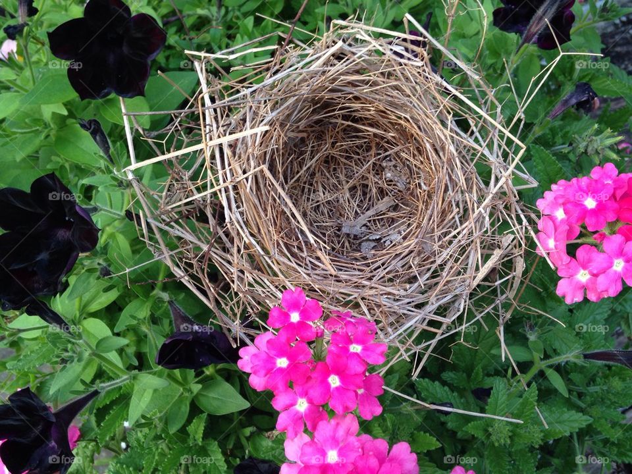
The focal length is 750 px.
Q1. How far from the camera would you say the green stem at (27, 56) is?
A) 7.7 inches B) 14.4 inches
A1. B

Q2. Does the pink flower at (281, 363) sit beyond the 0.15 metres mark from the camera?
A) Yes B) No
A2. A

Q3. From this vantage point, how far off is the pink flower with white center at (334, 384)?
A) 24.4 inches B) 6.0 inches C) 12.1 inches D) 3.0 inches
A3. C

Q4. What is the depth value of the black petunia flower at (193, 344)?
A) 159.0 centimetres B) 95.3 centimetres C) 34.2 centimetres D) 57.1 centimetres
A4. C

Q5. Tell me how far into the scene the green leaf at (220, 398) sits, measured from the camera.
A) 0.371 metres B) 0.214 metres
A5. A

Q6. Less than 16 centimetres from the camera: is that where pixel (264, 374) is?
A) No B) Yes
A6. A

